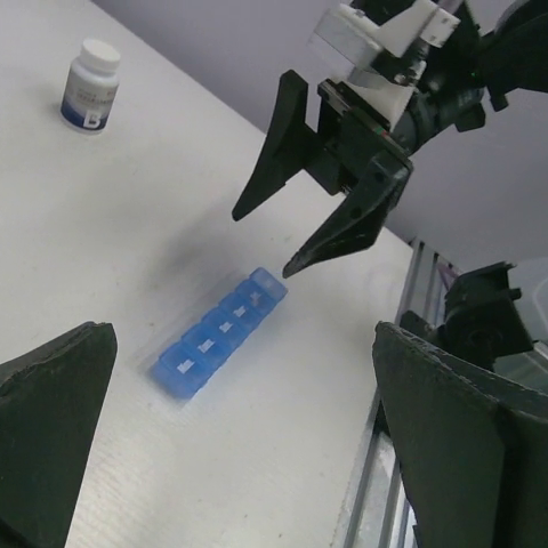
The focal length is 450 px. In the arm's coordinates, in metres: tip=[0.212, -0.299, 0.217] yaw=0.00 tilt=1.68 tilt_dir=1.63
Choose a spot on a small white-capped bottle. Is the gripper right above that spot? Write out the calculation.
Small white-capped bottle: pixel (91, 88)
Where the gripper would land: (96, 515)
Offset right in the image ≈ -0.116 m
Offset up in the image ≈ 0.369 m
Image right, in the arm's axes = (cos(yaw), sin(yaw)) = (cos(0.00), sin(0.00)) = (1.000, 0.000)
Image up, in the arm's axes = (-sin(yaw), cos(yaw)) = (0.000, 1.000)
Move = offset right × image right + offset up × image up = -0.116 × (1.000, 0.000) + 0.369 × (0.000, 1.000) = (-0.116, 0.369) m
Goal = tip + move = (0.212, -0.299) + (-0.116, 0.369) = (0.096, 0.070) m
Length of the move = √((-0.116)² + 0.369²) = 0.387 m
Lined up (within 0.02 m)? 0.387 ≥ 0.02, so no
